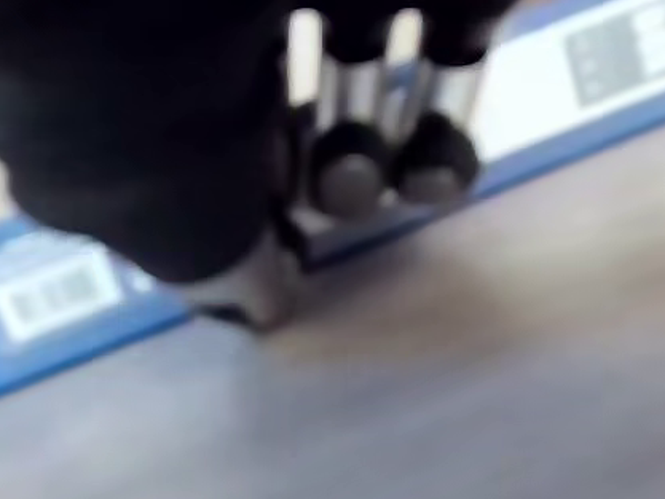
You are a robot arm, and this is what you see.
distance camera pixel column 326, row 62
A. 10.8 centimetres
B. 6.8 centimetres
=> A
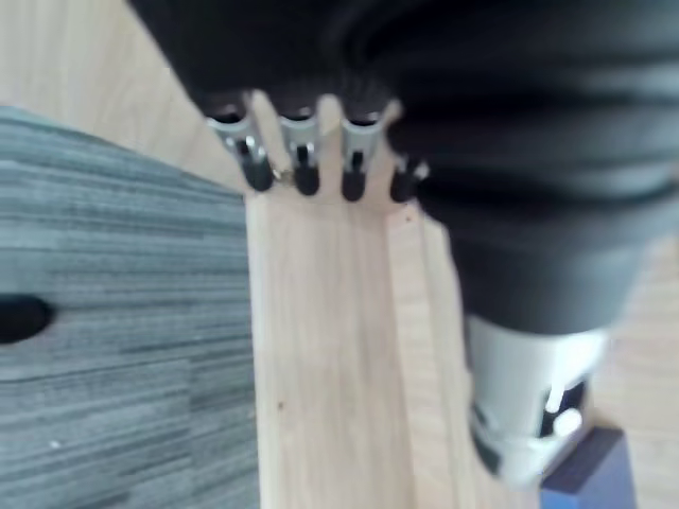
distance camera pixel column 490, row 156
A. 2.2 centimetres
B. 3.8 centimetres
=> B
